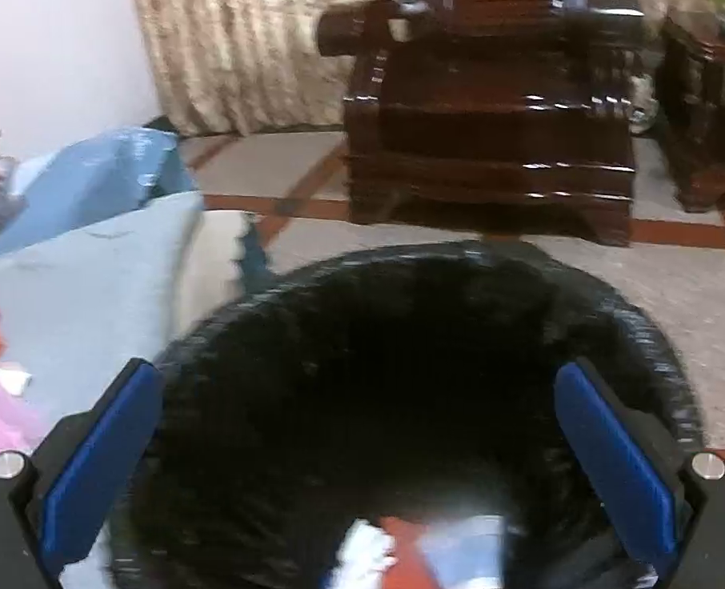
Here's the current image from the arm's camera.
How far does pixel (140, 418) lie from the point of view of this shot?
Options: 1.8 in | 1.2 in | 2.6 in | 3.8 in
3.8 in
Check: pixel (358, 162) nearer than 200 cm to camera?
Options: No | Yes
Yes
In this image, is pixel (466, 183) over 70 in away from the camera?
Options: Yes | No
No
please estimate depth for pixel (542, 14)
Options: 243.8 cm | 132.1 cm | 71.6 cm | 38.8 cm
132.1 cm
